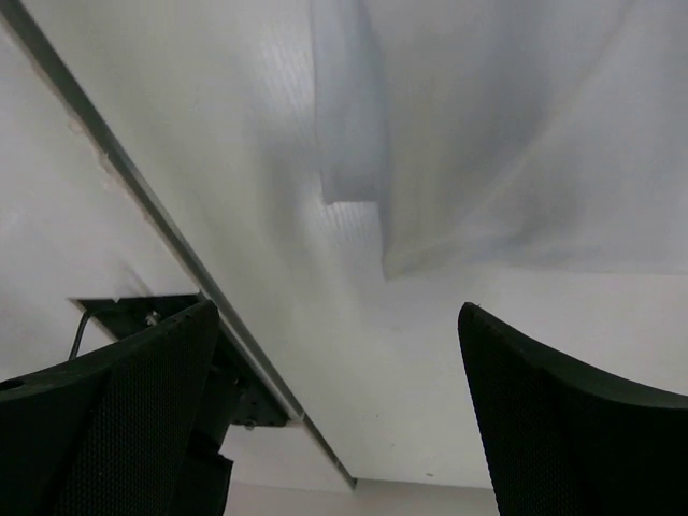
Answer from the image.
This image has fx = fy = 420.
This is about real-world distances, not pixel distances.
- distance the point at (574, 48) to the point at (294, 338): 10.4 inches
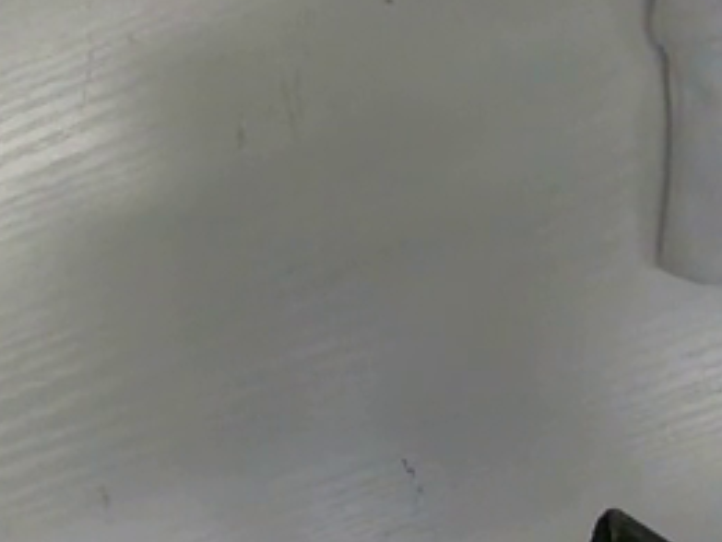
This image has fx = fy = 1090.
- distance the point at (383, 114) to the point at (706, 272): 4.0 inches
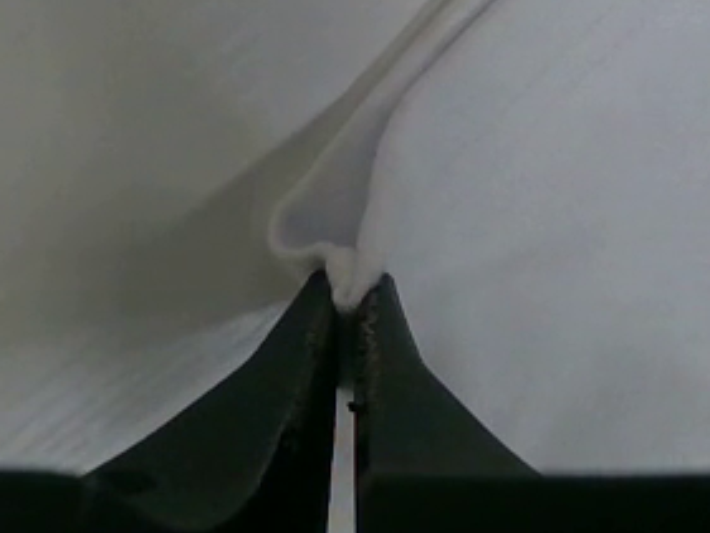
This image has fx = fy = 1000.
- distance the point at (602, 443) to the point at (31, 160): 4.4 inches
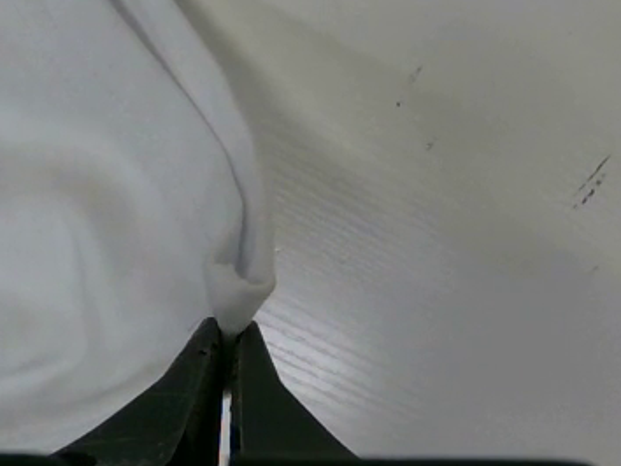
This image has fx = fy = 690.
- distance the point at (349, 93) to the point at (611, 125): 3.3 inches
